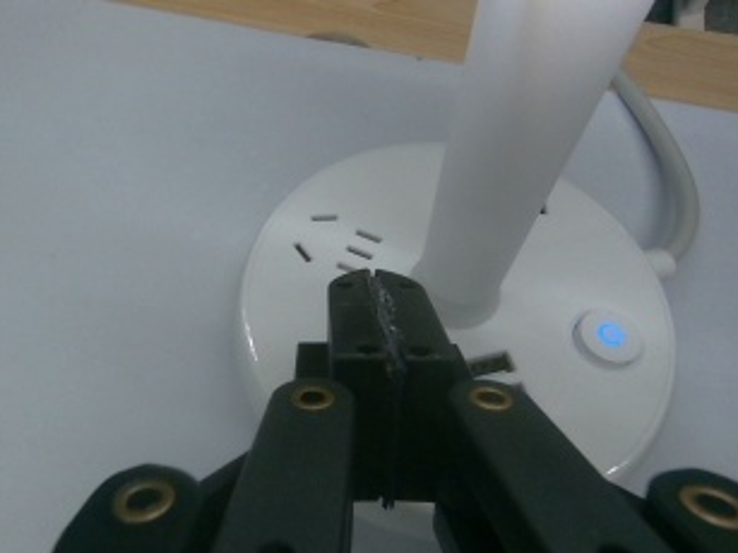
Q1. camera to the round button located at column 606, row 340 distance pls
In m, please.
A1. 0.134m

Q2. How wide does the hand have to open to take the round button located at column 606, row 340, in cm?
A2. 1.7cm

